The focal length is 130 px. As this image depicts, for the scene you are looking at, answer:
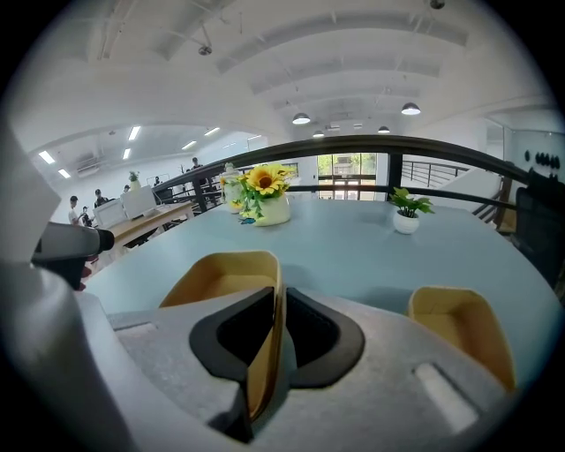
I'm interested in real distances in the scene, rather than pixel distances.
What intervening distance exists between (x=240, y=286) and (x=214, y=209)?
579mm

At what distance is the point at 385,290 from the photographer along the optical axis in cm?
13.7

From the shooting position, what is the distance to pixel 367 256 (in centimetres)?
20.4

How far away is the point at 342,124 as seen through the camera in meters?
4.247

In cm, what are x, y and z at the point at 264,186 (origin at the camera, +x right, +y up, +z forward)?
(-3.4, 8.8, 31.8)

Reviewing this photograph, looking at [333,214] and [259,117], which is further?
[259,117]

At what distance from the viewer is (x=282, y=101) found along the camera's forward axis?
3597mm

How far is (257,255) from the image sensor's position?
16.2 cm

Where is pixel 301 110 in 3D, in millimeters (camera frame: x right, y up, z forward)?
(847, 4105, 4022)

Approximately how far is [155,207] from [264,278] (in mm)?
1494

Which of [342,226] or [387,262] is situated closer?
[387,262]

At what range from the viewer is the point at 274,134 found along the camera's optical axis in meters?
4.735

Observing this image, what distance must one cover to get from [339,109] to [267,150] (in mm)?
5307

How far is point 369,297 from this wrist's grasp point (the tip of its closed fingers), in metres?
0.131

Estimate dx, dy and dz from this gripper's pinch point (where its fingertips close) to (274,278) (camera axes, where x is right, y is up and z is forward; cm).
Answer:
(0.3, -1.8, 5.5)

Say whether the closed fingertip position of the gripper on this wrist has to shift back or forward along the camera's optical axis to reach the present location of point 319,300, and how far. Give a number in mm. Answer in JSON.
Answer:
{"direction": "back", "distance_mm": 25}

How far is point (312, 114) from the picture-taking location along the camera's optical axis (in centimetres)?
414.8

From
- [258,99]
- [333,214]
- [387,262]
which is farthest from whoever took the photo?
[258,99]

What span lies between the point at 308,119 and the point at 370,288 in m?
4.126

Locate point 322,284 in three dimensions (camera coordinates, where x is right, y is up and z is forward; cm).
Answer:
(6.1, -8.6, 17.1)

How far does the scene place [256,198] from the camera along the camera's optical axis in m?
0.311

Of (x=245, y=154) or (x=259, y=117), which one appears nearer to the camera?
(x=245, y=154)

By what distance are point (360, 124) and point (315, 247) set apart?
6152mm

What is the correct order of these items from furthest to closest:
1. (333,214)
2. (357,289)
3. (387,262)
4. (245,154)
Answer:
(245,154) > (333,214) > (387,262) > (357,289)

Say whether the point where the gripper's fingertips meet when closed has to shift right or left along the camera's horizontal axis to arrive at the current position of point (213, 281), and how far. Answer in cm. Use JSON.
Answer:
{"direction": "left", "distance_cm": 8.1}

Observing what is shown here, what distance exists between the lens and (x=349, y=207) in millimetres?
428

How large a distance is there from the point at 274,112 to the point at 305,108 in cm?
112.3
